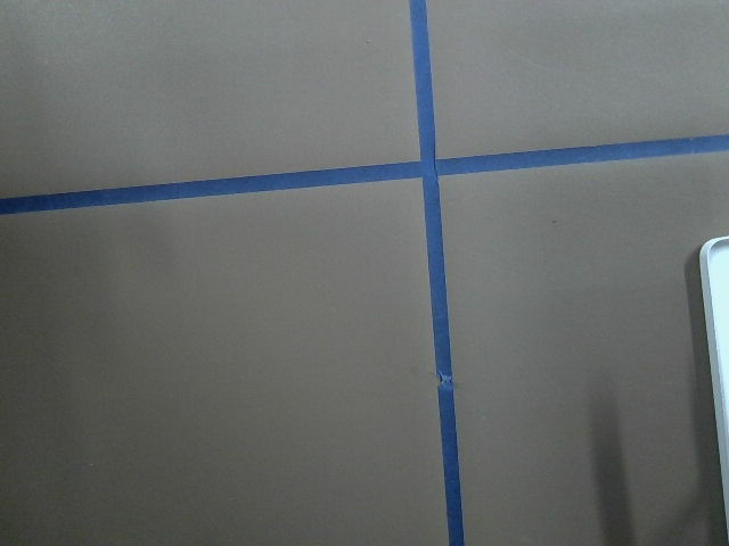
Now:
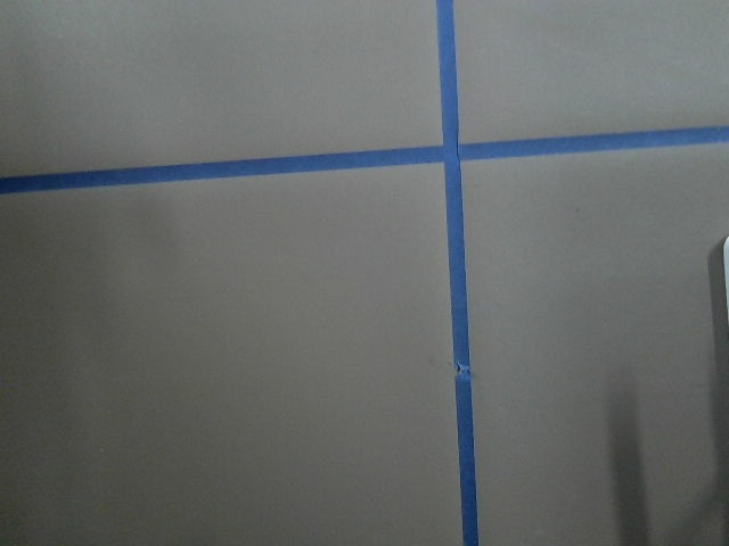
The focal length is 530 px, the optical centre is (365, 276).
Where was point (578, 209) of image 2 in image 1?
[554, 221]
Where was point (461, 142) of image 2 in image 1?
[438, 158]
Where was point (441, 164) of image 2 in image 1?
[419, 179]
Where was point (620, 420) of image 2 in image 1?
[601, 427]
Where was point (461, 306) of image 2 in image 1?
[442, 317]
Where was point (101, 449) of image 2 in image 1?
[95, 462]
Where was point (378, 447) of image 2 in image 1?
[364, 457]
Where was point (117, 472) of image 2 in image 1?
[110, 484]
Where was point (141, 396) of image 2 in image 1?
[133, 409]
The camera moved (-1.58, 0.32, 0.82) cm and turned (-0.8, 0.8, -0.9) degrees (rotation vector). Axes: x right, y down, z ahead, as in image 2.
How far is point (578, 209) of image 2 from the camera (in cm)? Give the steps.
In image 1: (554, 221)
Lens distortion: small
Without the rotation = (554, 221) rotated by (0.8, -0.8, 0.9) degrees = (547, 217)
Shift in x = 547 − 578 = -31 px
Pixels from centre = 547 − 365 = 182 px
Depth = (focal length × move right − pixels from centre × move ahead) / shift = (530 × (-1.58) − 182 × 0.82) / (-31) = (-837.4 − 149.24) / (-31) = -986.64 / (-31) = 31.8 cm
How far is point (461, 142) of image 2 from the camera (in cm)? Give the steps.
In image 1: (438, 158)
Lens distortion: small
Without the rotation = (438, 158) rotated by (0.8, -0.8, 0.9) degrees = (433, 152)
Shift in x = 433 − 461 = -28 px
Pixels from centre = 433 − 365 = 68 px
Depth = (focal length × move right − pixels from centre × move ahead) / shift = (530 × (-1.58) − 68 × 0.82) / (-28) = (-837.4 − 55.76) / (-28) = -893.16 / (-28) = 31.9 cm
